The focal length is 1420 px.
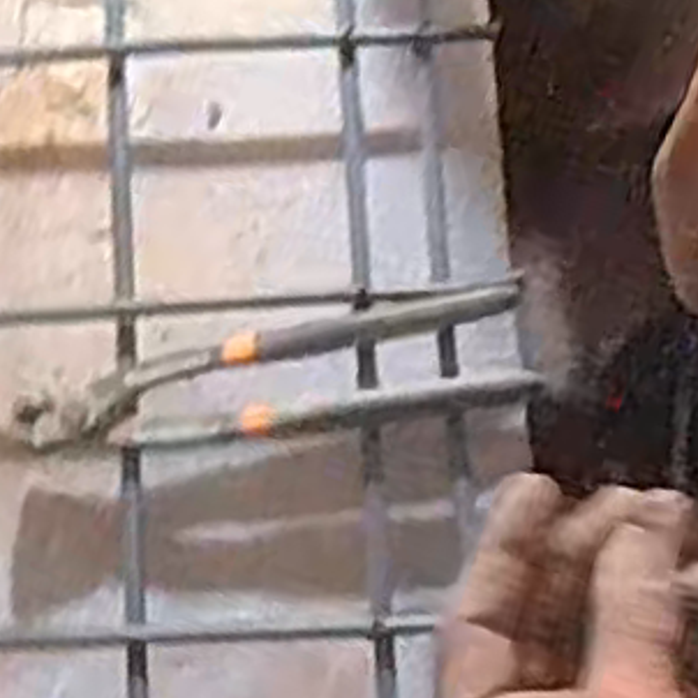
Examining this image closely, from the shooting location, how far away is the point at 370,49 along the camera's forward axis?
0.66m

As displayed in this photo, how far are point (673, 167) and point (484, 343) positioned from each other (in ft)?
0.79

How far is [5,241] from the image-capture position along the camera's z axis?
0.68 metres

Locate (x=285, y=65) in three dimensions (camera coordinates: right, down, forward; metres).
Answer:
(-0.031, -0.136, 0.670)

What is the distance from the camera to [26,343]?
2.187 feet

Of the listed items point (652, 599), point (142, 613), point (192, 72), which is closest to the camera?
point (652, 599)

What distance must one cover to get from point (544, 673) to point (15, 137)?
40.2cm

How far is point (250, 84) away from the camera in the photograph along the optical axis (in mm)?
678

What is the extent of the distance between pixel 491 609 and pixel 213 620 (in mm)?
226

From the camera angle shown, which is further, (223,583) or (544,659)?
(223,583)

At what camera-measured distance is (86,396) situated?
0.62 meters

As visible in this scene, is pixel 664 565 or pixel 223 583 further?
pixel 223 583

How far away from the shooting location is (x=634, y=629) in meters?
0.41

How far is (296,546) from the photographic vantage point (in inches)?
25.40

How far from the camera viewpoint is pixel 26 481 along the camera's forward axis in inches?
25.89

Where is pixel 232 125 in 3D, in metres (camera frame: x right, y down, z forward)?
(-0.057, -0.109, 0.689)

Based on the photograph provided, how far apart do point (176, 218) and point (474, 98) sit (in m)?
0.16

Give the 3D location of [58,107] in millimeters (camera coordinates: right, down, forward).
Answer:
(-145, -121, 702)

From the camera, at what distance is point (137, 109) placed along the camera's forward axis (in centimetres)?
69.8

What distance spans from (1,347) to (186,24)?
0.19 meters

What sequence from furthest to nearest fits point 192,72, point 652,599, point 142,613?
point 192,72, point 142,613, point 652,599

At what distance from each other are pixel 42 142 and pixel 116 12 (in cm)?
7.4
